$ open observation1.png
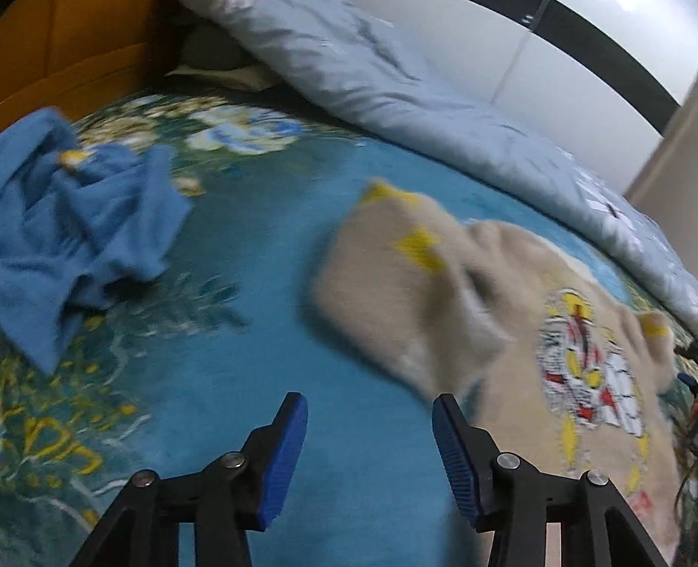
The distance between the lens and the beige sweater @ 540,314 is 27.7cm.
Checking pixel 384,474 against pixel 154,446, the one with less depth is pixel 154,446.
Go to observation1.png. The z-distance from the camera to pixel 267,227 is 28.4cm.
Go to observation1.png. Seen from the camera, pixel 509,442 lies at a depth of 18.4cm.
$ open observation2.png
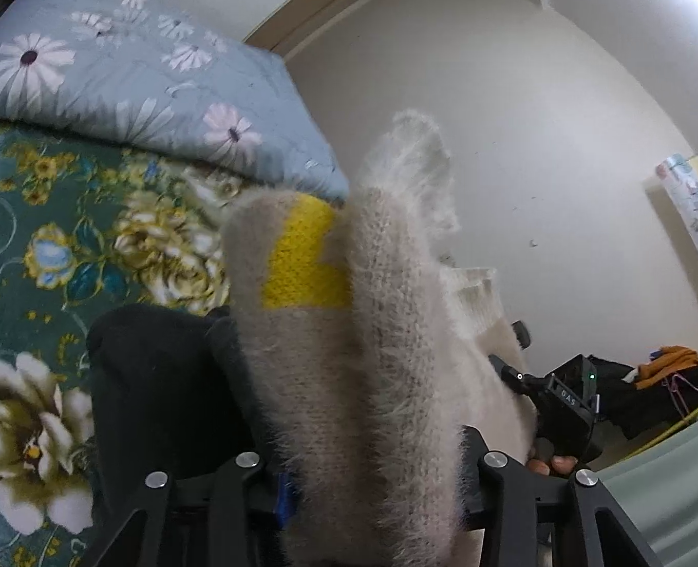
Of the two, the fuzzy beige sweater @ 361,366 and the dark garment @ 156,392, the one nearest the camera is the fuzzy beige sweater.
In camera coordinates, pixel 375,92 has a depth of 221.3cm.
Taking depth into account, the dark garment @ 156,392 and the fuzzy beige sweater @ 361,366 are 14.9cm apart.
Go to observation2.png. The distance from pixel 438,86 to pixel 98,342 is 246.5cm.
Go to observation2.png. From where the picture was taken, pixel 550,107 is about 151.5cm away.
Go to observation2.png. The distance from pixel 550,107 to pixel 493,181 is 71.8cm.
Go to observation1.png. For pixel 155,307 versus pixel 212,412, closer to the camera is pixel 212,412.
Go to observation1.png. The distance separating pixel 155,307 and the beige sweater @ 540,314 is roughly 34.5cm.
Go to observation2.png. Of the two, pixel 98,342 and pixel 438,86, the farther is pixel 438,86.
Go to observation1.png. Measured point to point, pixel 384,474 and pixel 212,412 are 10.9cm apart.
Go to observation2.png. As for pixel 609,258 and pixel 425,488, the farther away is pixel 609,258.
